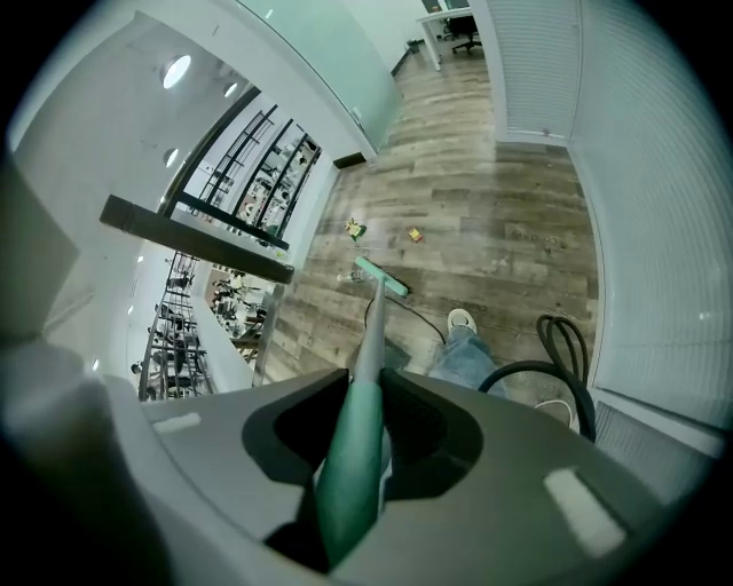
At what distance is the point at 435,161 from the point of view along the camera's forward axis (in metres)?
0.918

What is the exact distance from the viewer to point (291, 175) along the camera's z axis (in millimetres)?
6055

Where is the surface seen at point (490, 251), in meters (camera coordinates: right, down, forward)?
(0.551, -0.164, 0.667)

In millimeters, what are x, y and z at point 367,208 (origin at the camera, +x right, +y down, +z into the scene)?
(3, -532, 1104)

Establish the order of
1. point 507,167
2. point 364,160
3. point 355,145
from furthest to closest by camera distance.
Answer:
1. point 364,160
2. point 355,145
3. point 507,167

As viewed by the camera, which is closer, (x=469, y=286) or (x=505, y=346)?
(x=505, y=346)

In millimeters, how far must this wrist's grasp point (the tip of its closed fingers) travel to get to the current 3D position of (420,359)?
712

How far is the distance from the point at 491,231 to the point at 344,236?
87.3 centimetres

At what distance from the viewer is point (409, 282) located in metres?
0.836

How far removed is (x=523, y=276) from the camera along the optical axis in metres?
0.574

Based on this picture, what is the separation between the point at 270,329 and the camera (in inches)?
52.89

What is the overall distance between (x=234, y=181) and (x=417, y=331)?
7.908 metres

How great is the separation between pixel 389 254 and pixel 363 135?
38.25 inches

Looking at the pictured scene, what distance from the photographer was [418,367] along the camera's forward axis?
714 millimetres

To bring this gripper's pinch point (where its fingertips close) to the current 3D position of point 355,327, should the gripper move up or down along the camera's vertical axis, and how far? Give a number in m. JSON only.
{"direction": "down", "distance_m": 0.164}

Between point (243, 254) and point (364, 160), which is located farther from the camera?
point (364, 160)

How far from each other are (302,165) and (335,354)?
26.409 feet

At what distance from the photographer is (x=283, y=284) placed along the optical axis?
1.289 metres

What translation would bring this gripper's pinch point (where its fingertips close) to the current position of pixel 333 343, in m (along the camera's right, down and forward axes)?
(-0.185, 0.274, 0.871)

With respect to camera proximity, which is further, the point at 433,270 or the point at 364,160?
the point at 364,160

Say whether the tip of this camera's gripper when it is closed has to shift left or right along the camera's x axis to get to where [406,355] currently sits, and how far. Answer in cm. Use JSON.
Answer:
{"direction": "right", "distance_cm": 18.7}

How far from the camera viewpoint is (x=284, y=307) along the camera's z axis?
1301mm

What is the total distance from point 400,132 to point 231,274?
789.8cm

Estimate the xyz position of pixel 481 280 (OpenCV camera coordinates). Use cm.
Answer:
(49.2, -3.0, 66.4)

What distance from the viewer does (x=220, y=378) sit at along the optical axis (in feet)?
5.377

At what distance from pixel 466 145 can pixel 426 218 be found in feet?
2.040

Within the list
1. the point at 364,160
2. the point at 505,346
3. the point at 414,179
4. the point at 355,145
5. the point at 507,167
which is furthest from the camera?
the point at 364,160
